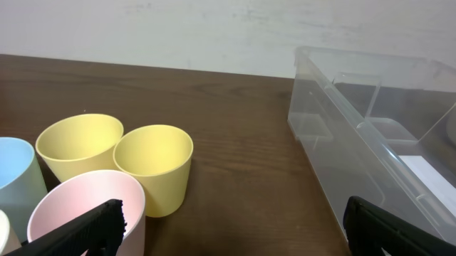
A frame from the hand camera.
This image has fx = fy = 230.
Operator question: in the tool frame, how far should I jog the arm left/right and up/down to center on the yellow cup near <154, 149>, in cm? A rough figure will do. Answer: Shift 9 cm left and 7 cm down.
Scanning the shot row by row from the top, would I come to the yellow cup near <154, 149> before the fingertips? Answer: Yes.
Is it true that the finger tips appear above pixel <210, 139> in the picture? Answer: No.
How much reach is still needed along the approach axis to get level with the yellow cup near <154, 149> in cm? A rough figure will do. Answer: Roughly 16 cm.
